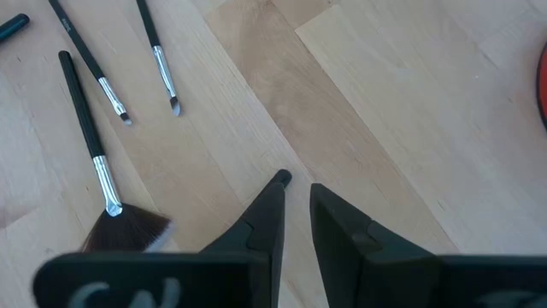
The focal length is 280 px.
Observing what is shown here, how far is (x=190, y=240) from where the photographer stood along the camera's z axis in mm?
171

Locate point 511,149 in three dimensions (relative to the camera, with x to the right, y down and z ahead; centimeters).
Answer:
(14.8, -0.3, 17.0)

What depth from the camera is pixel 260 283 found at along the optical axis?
41mm

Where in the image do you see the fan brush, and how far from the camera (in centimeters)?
(129,226), 17.2 centimeters

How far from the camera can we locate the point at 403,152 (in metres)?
0.174

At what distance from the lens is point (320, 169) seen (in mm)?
175

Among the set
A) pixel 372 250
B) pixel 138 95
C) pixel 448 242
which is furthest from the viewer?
pixel 138 95

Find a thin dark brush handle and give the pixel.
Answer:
(282, 179)

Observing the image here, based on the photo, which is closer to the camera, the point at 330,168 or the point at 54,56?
the point at 330,168

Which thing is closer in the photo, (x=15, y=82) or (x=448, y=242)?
(x=448, y=242)

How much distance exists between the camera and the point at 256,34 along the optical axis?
19.5 centimetres

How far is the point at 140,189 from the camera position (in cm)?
17.9

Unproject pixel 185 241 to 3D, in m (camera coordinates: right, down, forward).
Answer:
(-0.055, 0.054, 0.171)

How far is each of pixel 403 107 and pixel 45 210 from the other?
24.3cm

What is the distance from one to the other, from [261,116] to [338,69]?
2.40 inches

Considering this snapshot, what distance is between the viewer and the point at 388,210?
16.8 cm

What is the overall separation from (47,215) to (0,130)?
0.235ft

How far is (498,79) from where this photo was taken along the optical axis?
0.587 ft

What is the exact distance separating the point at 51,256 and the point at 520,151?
0.301 m
